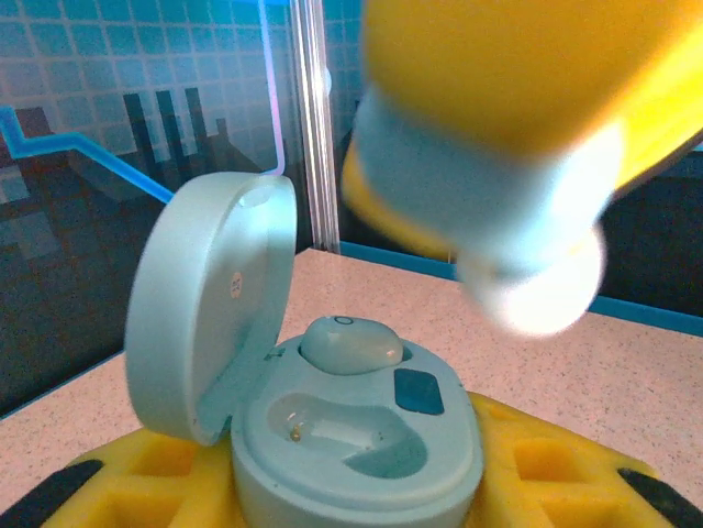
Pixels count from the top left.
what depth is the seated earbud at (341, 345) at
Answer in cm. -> 8.1 centimeters
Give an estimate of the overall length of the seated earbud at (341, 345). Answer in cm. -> 2.0 centimeters
